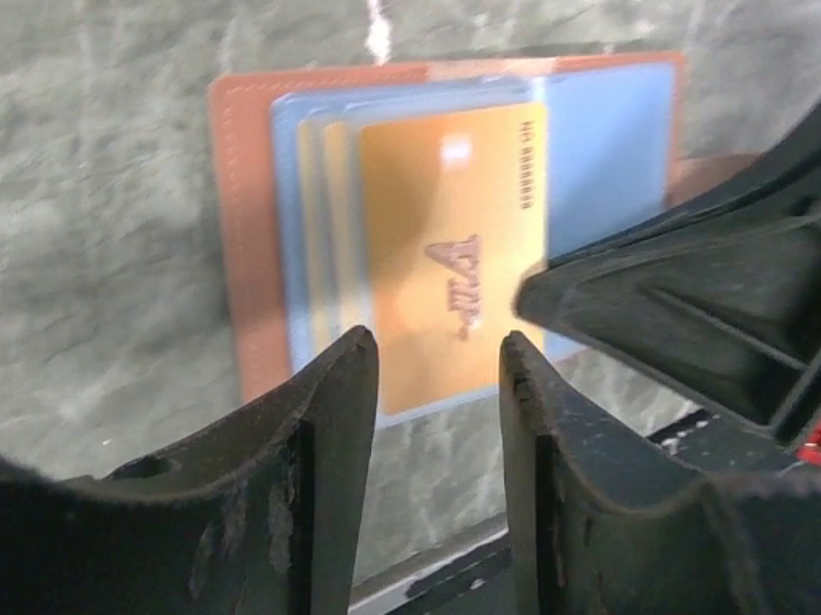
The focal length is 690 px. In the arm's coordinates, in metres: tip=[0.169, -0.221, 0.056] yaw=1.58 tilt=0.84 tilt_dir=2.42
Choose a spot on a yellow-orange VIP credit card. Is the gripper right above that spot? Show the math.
Yellow-orange VIP credit card: at (453, 165)
Spot straight below the gripper: (332, 278)
Gap right in the picture ~ 0.037 m
Gap up in the picture ~ 0.028 m
Picture right, in the arm's axes = (cos(yaw), sin(yaw)) = (cos(1.58), sin(1.58)) = (-0.009, 1.000)
Picture up, in the arm's axes = (-sin(yaw), cos(yaw)) = (-1.000, -0.009)
Move = gap right * picture right + gap up * picture up = 0.037 * (-0.009, 1.000) + 0.028 * (-1.000, -0.009) = (-0.028, 0.037) m
New position = tip + move = (0.169, -0.221) + (-0.028, 0.037) = (0.141, -0.184) m
Distance to move = sqrt((-0.028)**2 + 0.037**2) = 0.046 m
Lined up (within 0.02 m)? 0.046 >= 0.02, so no
